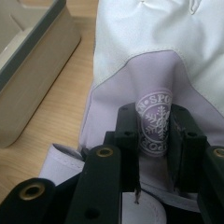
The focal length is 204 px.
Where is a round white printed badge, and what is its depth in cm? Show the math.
Position in the image: (155, 122)
Edges: (153, 92), (153, 156)
Span in the image = 156 − 92 = 64 px
Real span ≈ 3.0 cm
Distance = focal length × real span ÷ span in the image = 204 × 3.0 ÷ 64 = 9.6 cm
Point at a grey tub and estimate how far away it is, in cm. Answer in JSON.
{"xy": [4, 70], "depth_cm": 25.3}
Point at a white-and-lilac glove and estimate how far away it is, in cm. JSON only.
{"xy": [186, 56], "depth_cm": 9.2}
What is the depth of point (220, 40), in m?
0.099
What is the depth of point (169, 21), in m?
0.091
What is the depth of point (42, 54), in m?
0.304
